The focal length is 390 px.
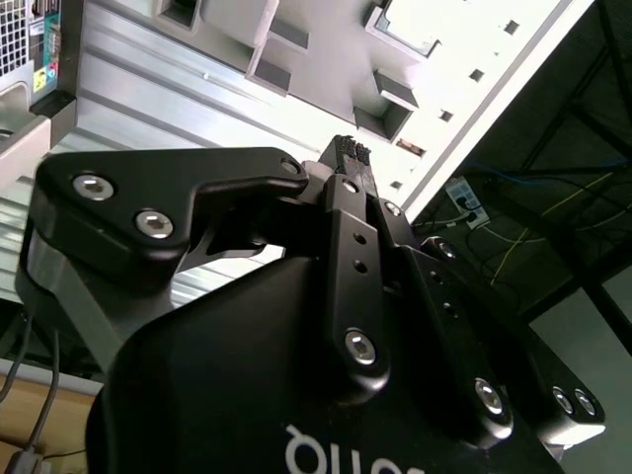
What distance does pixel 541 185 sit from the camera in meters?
1.307

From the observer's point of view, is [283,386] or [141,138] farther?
[141,138]

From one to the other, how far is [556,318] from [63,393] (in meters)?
1.786

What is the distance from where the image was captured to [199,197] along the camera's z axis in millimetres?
92

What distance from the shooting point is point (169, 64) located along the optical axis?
12.47 inches

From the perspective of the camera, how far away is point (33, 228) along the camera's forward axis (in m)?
0.077

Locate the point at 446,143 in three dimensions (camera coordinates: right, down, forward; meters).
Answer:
(0.122, -0.085, 0.360)

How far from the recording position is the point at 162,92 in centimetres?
33.1

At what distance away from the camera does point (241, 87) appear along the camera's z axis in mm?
328

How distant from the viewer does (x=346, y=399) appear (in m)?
0.067

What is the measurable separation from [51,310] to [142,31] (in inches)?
11.30

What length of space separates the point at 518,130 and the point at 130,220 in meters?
1.331

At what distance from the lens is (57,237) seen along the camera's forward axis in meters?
0.073

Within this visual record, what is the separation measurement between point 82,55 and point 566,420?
380 mm

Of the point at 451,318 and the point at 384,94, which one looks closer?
the point at 451,318

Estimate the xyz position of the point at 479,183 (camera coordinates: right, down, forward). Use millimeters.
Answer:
(556, -176, 1311)

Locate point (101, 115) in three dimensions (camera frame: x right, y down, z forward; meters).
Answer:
(-0.188, -0.107, 0.344)

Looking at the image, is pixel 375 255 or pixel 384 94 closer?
pixel 375 255

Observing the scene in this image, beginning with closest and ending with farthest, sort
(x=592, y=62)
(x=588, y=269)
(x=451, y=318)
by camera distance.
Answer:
(x=451, y=318)
(x=592, y=62)
(x=588, y=269)

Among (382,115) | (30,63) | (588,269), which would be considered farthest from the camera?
(588,269)

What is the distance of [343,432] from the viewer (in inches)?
2.53

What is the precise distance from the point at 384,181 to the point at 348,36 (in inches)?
5.57

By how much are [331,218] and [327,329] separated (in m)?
0.041
